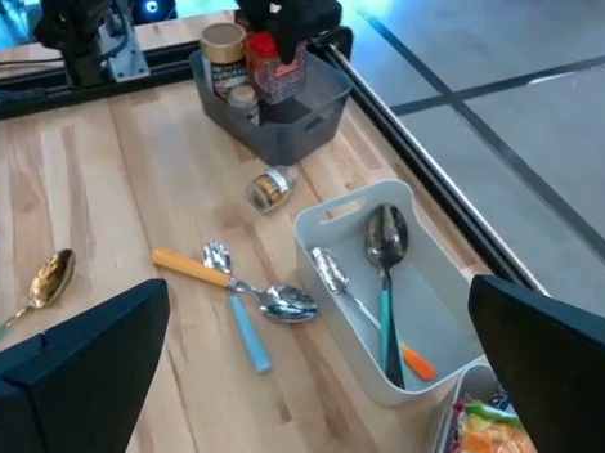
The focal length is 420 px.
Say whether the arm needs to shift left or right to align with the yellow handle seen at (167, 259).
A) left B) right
A)
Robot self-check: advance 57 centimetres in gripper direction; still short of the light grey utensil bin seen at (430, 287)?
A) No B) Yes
A)
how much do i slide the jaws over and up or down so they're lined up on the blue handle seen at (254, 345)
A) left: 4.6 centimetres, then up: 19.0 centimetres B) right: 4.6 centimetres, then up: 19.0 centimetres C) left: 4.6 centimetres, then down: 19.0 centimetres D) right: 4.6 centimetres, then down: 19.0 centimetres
C)
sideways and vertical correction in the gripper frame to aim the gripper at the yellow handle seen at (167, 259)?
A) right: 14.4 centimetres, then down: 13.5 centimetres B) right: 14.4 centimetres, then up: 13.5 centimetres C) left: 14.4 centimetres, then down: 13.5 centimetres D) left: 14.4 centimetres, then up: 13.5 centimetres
C)
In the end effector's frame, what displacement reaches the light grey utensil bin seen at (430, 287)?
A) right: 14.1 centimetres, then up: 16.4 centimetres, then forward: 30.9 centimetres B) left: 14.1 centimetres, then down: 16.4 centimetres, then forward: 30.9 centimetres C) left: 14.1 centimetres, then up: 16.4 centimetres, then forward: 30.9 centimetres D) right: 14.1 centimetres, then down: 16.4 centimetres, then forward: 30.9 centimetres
D)
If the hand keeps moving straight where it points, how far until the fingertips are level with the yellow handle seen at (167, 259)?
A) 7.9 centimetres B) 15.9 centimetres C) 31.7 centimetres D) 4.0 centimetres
C)
